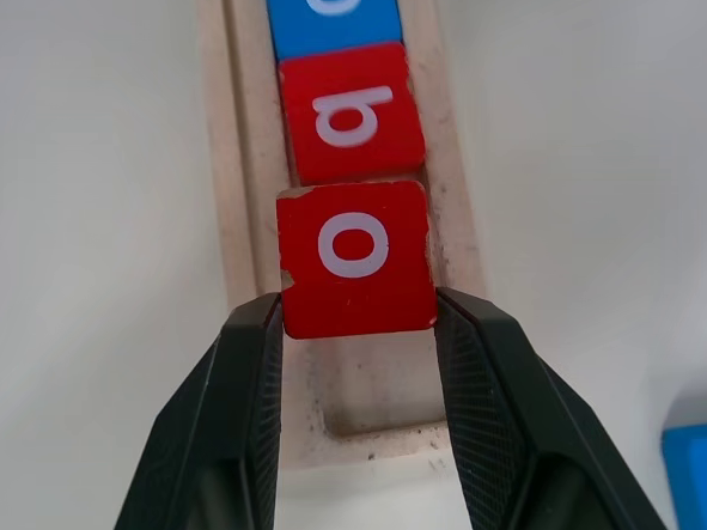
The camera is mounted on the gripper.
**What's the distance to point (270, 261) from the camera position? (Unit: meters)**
0.113 meters

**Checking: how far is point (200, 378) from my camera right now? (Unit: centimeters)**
6.8 centimeters

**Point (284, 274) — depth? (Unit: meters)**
0.095 meters

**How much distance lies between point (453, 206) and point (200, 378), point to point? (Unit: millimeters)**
72 millimeters

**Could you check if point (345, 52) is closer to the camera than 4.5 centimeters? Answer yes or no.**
No

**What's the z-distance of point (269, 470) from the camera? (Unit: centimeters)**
7.3 centimeters

